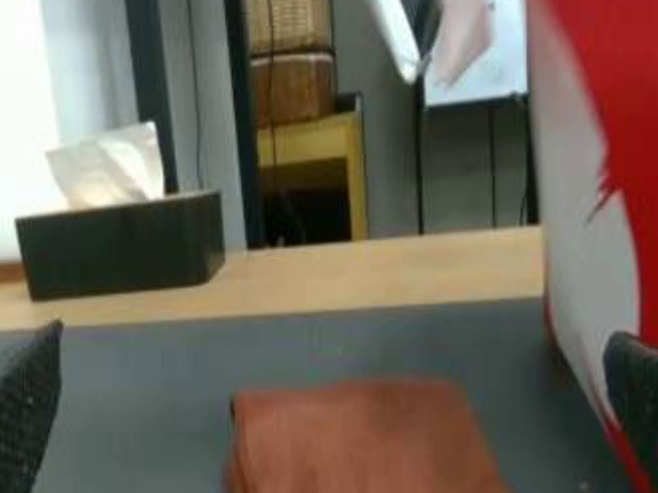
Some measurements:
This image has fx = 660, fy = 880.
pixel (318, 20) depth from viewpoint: 2.41 meters.
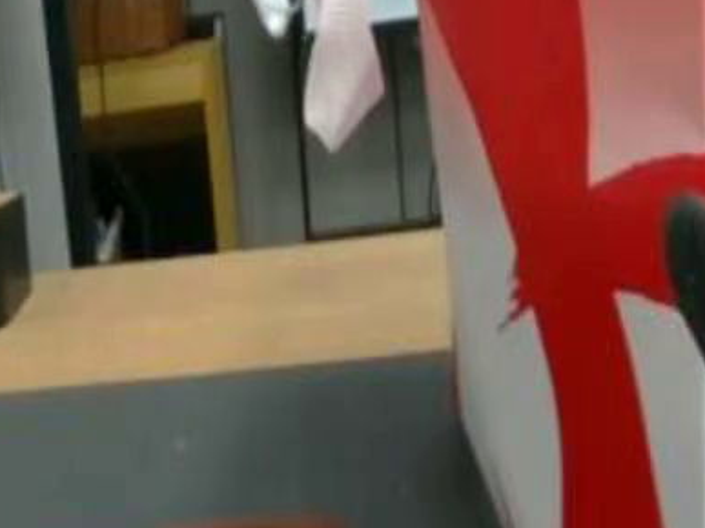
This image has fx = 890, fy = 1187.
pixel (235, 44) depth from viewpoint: 2.79 meters.
